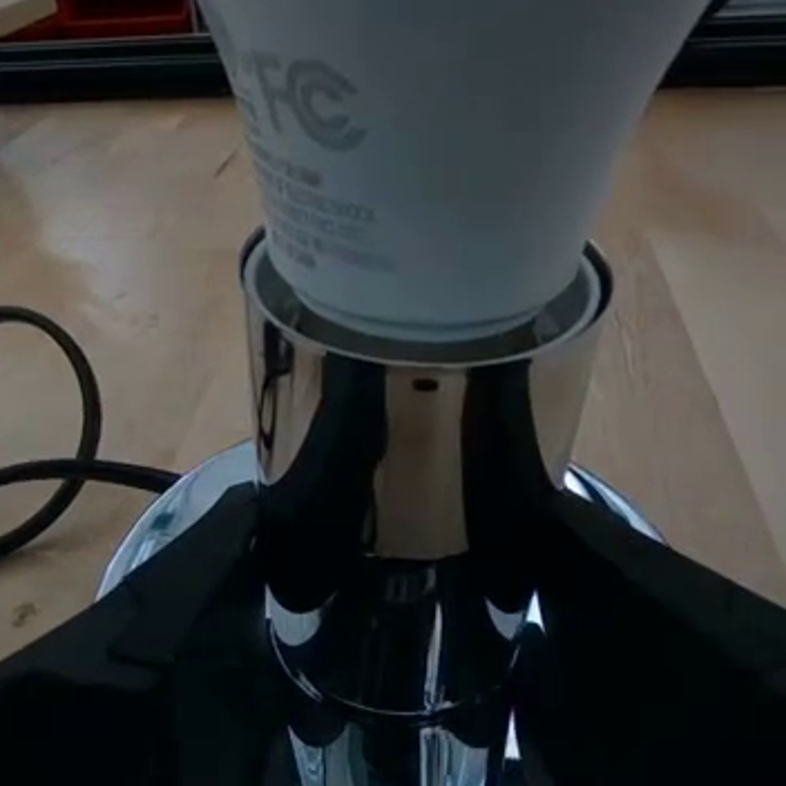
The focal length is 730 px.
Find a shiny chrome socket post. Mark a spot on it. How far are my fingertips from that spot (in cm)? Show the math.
Where the fingertips would meet: pixel (399, 521), depth ~ 11.0 cm
Shiny chrome socket post: pixel (411, 432), depth ~ 7.5 cm
Forward = object depth - fingertip depth = 7.5 - 11.0 = -3.5 cm
Right of the fingertips ~ -0.2 cm
Down from the fingertips ~ -1.5 cm
Straight-line distance = sqrt(forward**2 + right**2 + down**2) = sqrt((-3.5)**2 + (-0.2)**2 + (-1.5)**2) = 3.8 cm
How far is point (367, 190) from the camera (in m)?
0.061
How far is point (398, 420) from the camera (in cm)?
7.4
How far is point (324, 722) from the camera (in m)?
0.097
